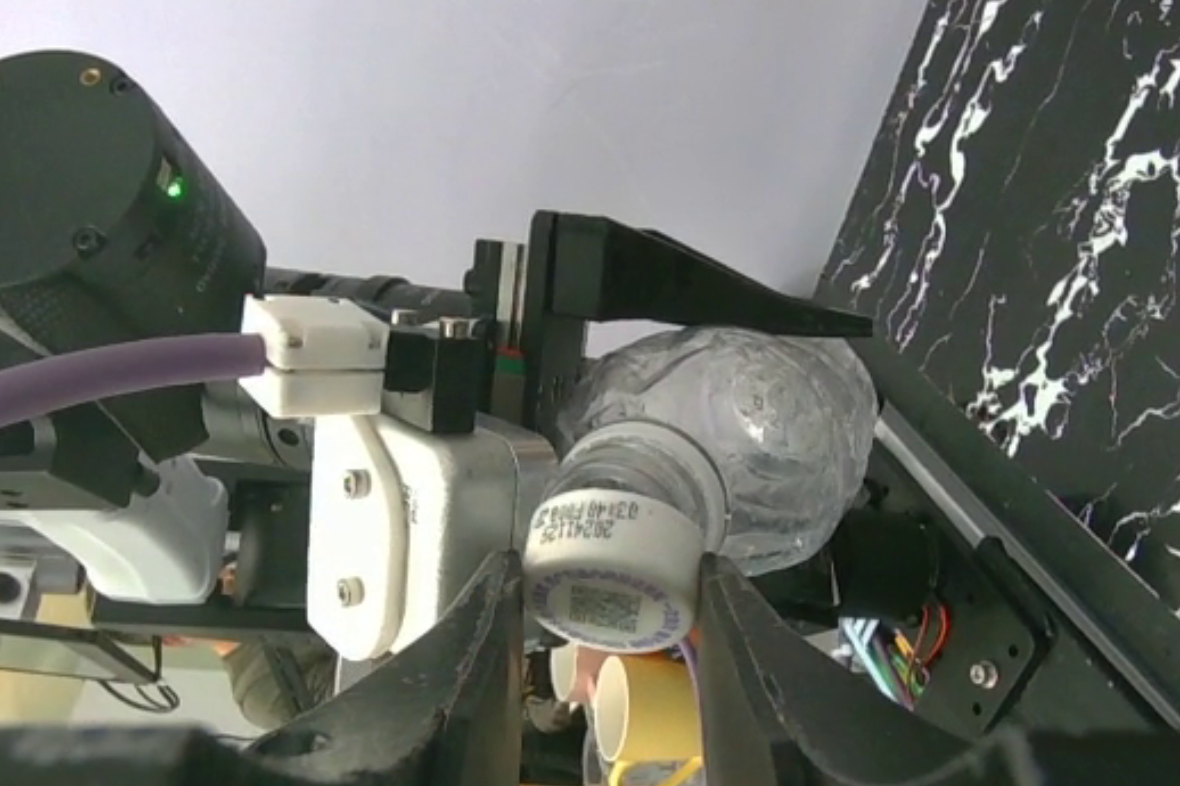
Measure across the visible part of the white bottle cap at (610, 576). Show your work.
Real size ≈ 2.6 cm
Endpoints: (603, 647), (620, 494)
Size in the image = √((620 - 603)² + (647 - 494)²) = 154 px
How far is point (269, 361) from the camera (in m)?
0.133
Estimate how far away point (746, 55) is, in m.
0.641
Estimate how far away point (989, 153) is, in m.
0.511
